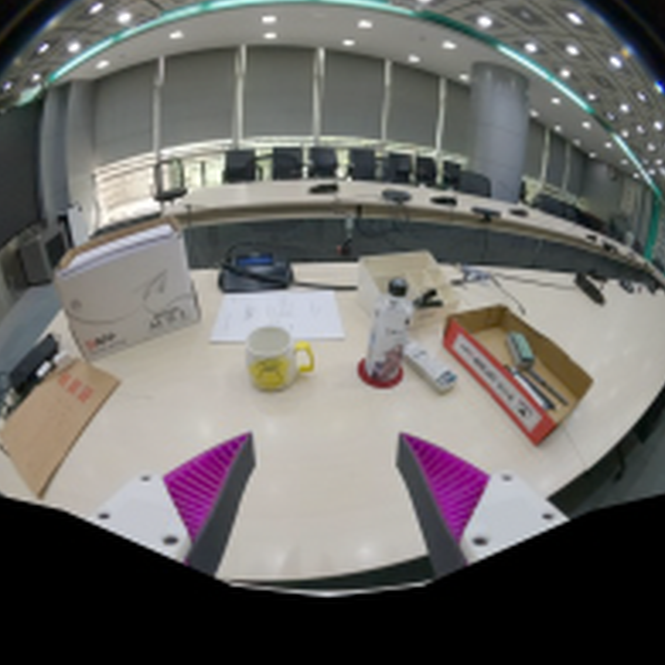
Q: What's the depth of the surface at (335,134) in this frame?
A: approximately 177.9 in
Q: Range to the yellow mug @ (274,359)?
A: approximately 18.8 in
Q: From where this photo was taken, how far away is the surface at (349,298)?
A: approximately 31.0 in
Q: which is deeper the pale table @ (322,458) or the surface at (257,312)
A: the surface at (257,312)
